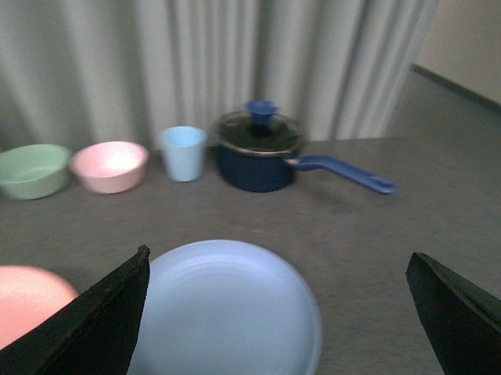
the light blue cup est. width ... 74 mm
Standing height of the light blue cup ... 78 mm
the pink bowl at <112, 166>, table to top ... 40 mm
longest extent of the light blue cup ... 106 mm
